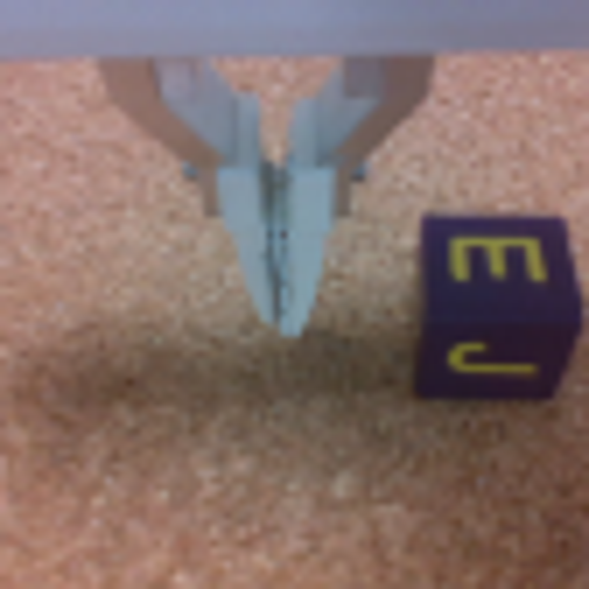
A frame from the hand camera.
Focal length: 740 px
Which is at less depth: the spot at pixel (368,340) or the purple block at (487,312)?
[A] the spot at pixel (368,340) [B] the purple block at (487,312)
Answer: [B]
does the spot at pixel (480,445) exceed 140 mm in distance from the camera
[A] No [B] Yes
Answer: [B]
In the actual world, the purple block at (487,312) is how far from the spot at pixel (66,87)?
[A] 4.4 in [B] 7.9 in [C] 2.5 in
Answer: [B]
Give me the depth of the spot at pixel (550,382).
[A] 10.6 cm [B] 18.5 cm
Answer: [B]
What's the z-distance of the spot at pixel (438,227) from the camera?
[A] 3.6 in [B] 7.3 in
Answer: [B]
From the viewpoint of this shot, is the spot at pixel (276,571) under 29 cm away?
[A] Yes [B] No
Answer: [A]
